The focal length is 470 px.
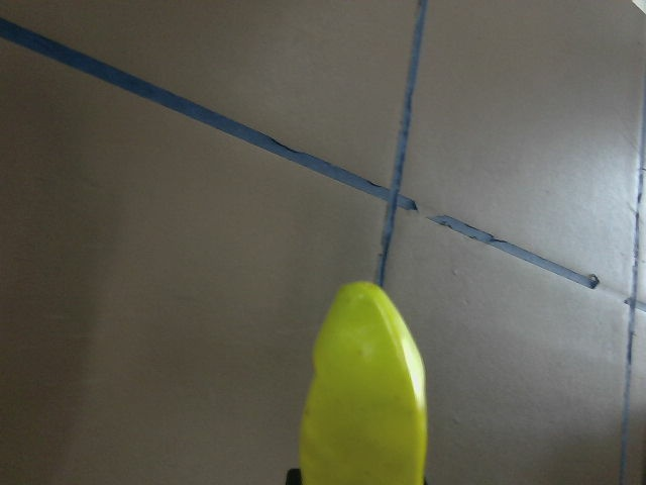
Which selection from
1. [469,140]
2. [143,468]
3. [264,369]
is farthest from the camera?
[469,140]

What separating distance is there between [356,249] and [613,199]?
1.102ft

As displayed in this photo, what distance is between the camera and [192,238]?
0.917ft

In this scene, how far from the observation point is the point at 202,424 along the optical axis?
276 millimetres

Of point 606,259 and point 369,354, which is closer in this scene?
point 369,354

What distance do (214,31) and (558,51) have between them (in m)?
0.358

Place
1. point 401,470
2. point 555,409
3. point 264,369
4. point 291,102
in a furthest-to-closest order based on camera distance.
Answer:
1. point 555,409
2. point 291,102
3. point 264,369
4. point 401,470

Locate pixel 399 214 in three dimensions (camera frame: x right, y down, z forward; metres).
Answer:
(0.058, -0.023, 0.357)

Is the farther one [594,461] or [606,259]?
[606,259]

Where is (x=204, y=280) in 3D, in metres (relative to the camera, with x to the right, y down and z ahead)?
(-0.071, 0.021, 0.282)

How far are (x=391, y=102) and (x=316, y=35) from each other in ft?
0.245

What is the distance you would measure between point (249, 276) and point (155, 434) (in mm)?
104

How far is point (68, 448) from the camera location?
0.242 m

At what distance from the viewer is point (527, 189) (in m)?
0.434

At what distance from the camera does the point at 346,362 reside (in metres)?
0.143

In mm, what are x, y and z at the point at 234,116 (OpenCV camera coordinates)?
(-56, -81, 297)

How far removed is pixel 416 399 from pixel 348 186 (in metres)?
0.217

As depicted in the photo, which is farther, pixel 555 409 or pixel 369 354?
pixel 555 409

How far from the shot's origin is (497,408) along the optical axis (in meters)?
0.396

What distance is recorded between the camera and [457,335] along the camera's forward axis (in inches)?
14.93

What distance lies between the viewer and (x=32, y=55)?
0.244 metres

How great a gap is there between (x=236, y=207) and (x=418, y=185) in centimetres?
15.1

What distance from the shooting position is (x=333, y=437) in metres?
0.137
